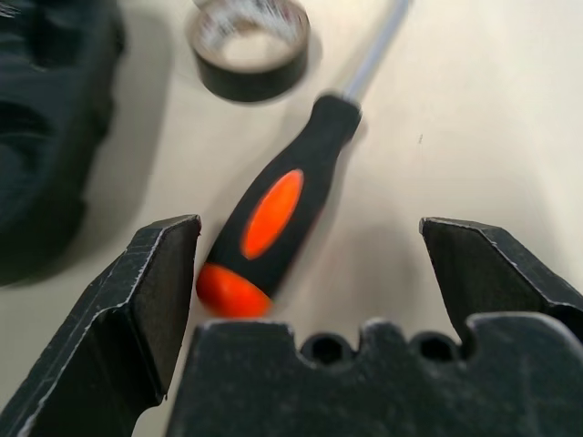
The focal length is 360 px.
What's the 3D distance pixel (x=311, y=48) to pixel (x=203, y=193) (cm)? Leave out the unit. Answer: 8.2
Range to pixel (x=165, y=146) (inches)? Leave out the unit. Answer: 5.3
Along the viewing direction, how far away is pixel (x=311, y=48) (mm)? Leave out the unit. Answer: 156
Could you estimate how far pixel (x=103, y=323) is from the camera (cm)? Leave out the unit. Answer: 5.6
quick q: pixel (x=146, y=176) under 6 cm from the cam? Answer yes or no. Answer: no
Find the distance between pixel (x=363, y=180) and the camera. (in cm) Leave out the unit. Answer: 12.8
